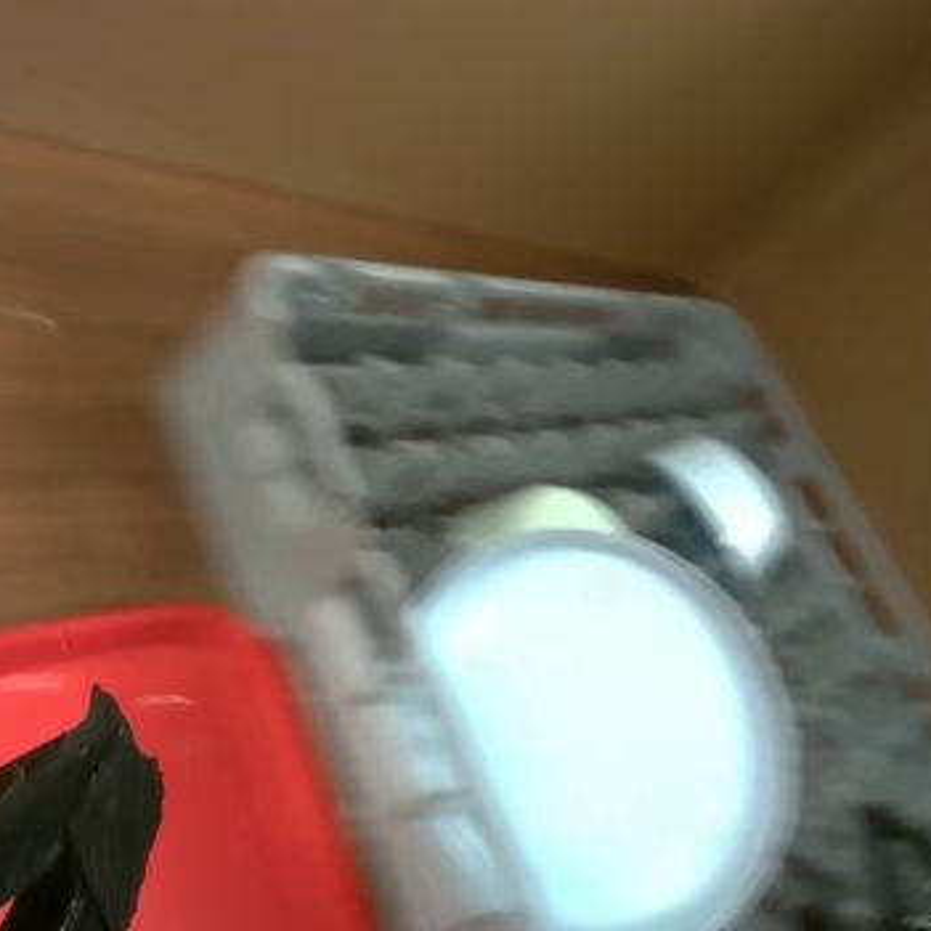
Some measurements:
How far forward is the grey dishwasher rack @ x=510, y=473, measured from the fingertips along where the gripper points (centimeters)? Reply in plain English.
37.9 centimeters.

Is the grey dishwasher rack @ x=510, y=473 left or right of the robot hand? Reply in plain English.
My answer: left.

How far must you still advance to be level with the pale-blue plate @ x=582, y=733 (centimeters)? Reply in plain English.
Approx. 24.8 centimeters.

